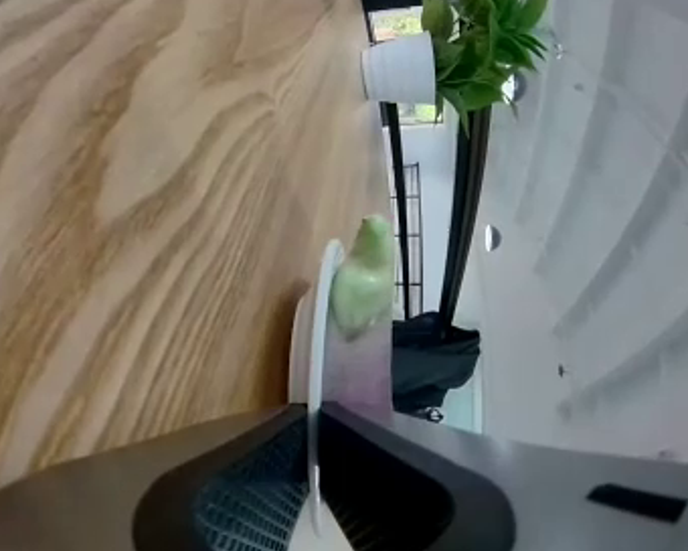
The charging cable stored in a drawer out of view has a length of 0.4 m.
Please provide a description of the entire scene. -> The photo, which appears turned on its side, shows a wood-grain tabletop with a gripper holding the rim of a white dish. A pale green, pear-shaped object and a translucent pinkish surface are visible by the dish. A leafy plant in a white pot, some dark cloth and a white ceiling can be seen beyond.
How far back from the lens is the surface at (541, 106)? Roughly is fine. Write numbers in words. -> Four hundred three centimetres.
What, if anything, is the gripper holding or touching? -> The gripper is holding the rim of a white dish.
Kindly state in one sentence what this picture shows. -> The picture shows a sideways view of a gripper grasping a white dish at a wooden table, with a pale green object by the dish and a potted plant further away.
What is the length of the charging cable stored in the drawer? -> The charging cable is 0.4 m long.
